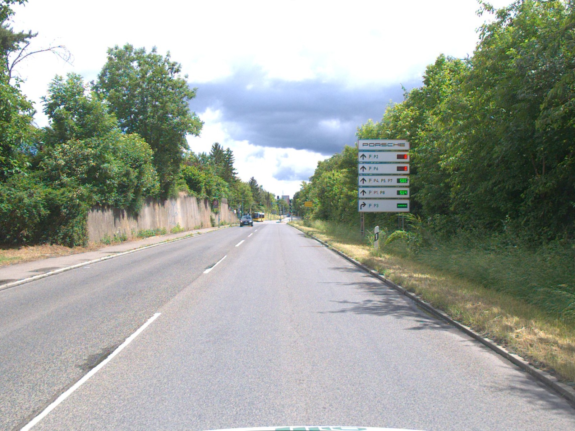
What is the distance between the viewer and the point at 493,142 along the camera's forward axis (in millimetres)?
16819

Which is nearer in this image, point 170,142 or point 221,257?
point 221,257

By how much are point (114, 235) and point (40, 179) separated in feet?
21.6

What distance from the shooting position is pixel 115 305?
10212 mm

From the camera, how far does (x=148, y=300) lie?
10465 mm

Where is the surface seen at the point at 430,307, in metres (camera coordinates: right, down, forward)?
(2.39, 1.47, 9.71)

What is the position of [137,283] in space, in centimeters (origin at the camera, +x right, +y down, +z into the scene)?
(-344, 148, 1336)

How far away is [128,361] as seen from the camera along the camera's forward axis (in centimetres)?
624

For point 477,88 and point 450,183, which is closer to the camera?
point 477,88

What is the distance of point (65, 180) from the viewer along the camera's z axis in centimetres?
2349

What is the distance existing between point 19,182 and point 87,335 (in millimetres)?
16807

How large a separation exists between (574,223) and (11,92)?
19.7 m

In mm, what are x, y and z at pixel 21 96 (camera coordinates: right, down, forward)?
(-10193, -4363, 22239)

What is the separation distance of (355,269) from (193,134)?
2672 cm

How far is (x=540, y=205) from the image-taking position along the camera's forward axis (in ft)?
55.8

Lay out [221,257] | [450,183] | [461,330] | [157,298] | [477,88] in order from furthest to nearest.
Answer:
1. [450,183]
2. [221,257]
3. [477,88]
4. [157,298]
5. [461,330]

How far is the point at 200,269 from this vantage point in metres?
15.8

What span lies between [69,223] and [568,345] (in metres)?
21.2

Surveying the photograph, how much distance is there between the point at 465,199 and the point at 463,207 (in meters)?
1.33

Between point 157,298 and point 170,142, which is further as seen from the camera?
point 170,142

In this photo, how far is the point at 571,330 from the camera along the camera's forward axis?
24.6 ft

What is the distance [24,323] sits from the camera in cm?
881

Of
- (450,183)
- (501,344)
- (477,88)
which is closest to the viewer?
(501,344)
